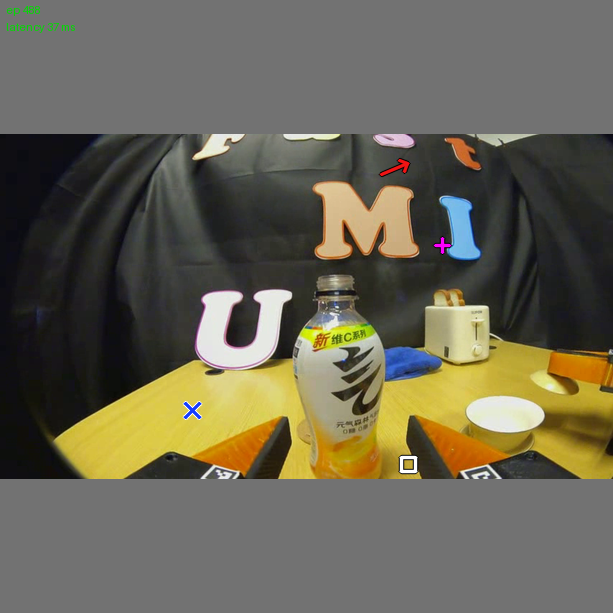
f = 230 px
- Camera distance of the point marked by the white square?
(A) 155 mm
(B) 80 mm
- (A)
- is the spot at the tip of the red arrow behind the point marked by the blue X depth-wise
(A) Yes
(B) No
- (A)
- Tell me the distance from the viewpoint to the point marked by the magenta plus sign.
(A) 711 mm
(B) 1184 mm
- (A)
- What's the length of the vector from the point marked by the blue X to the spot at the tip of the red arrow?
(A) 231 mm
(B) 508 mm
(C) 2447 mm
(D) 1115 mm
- (D)
